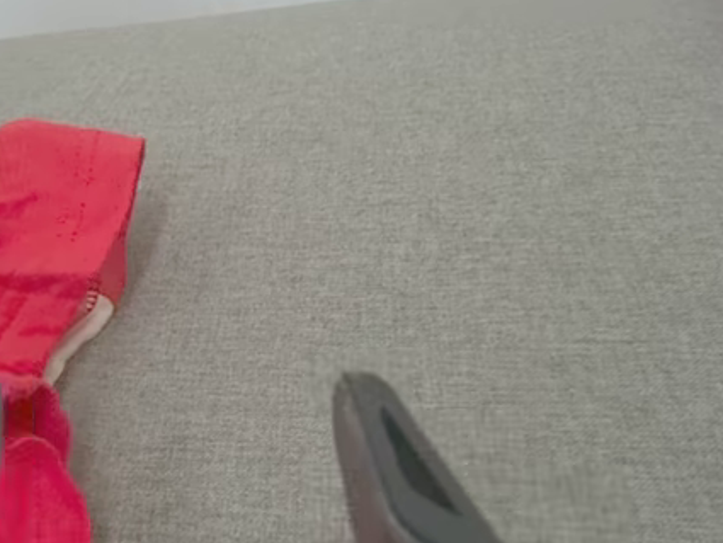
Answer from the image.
Measured from the camera, the farther of the surface at [552, 108] and the surface at [671, 288] is the surface at [552, 108].
Seen from the camera, the surface at [296, 171] lies at a depth of 28.0 centimetres.
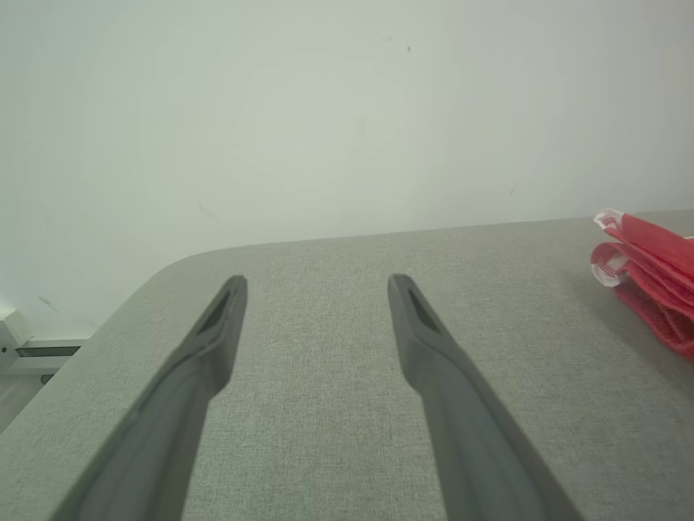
Measured from the camera, the farther of the surface at [61, 128] and the surface at [675, 357] is the surface at [61, 128].
Seen from the camera, the surface at [30, 241] lies at a depth of 75.4 centimetres.
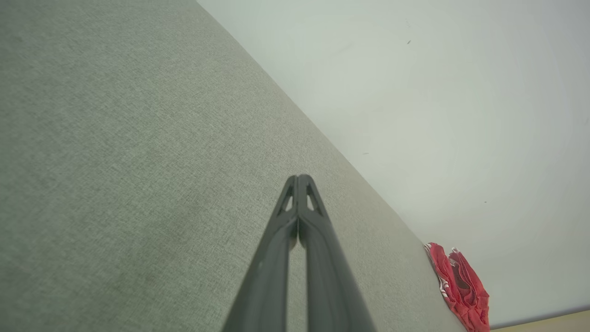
Measured from the camera, the farther of the surface at [93, 266] and the surface at [438, 295] is the surface at [438, 295].
Seen from the camera, the surface at [153, 315] lies at a depth of 13.2 centimetres.
